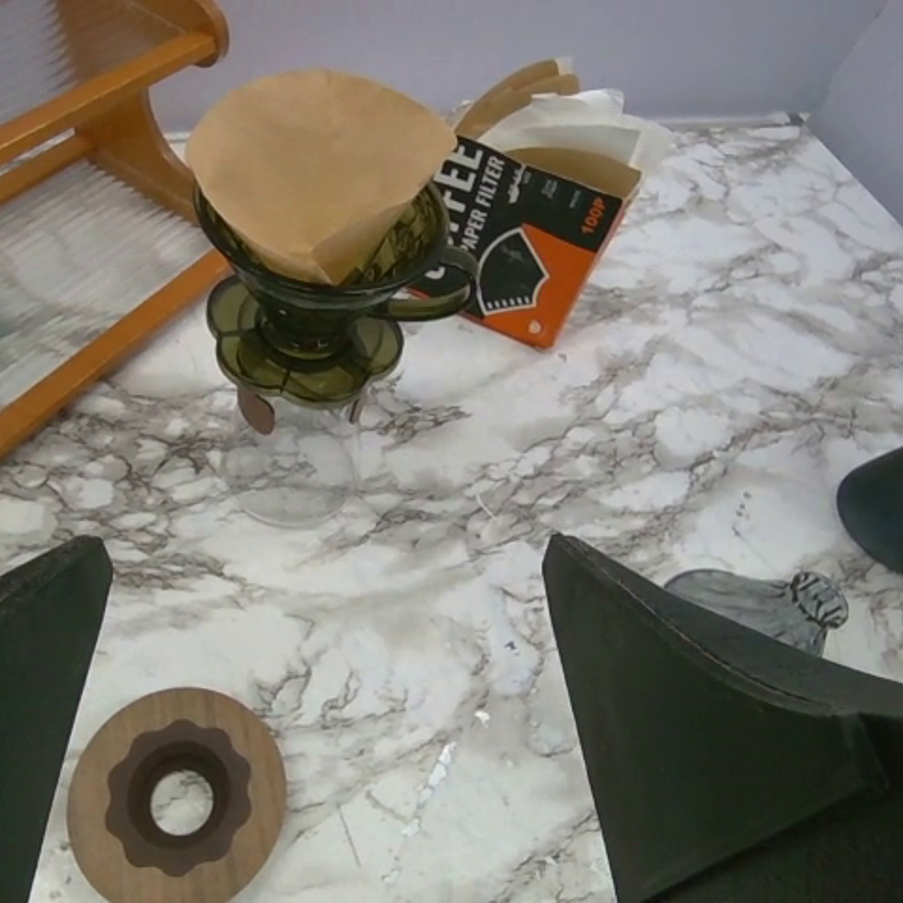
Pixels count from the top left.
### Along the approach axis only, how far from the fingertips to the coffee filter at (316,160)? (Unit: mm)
197 millimeters.

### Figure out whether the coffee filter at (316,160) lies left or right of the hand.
Left.

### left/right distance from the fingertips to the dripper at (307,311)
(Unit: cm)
I'd say 1.5 centimeters left.

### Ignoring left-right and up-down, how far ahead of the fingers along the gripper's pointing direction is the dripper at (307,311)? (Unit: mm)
Looks like 164 millimeters.

